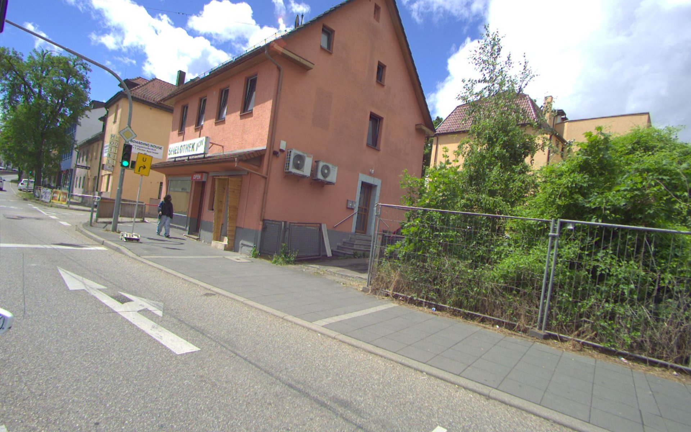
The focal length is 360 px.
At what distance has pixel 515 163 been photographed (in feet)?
29.3

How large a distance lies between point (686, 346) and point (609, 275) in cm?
131

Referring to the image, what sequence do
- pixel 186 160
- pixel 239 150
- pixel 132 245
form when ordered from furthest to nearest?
pixel 186 160
pixel 239 150
pixel 132 245

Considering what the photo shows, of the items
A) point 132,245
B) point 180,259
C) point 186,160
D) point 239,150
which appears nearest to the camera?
point 180,259

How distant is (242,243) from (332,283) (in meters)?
4.73

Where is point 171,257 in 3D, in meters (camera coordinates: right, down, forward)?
(-4.76, 0.82, 9.61)

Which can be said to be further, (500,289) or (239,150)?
(239,150)

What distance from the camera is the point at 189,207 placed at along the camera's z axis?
15634 millimetres

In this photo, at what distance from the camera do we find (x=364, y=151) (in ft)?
48.3

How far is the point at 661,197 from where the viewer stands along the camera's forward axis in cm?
577

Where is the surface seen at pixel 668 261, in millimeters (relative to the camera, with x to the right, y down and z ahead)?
(5051, 537, 5578)

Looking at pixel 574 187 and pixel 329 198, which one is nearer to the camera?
pixel 574 187

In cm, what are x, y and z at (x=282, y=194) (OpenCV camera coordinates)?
(-219, -103, 1205)

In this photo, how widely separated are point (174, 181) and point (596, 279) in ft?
57.0

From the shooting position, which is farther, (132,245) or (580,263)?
(132,245)

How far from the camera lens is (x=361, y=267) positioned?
11.7 meters

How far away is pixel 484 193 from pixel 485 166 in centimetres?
79

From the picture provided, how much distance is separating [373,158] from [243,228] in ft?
20.3

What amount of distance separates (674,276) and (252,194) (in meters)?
10.5

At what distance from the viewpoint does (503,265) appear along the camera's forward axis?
792cm

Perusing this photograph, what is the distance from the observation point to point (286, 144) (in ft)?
39.3

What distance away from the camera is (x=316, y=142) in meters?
12.9

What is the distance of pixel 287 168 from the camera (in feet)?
38.6
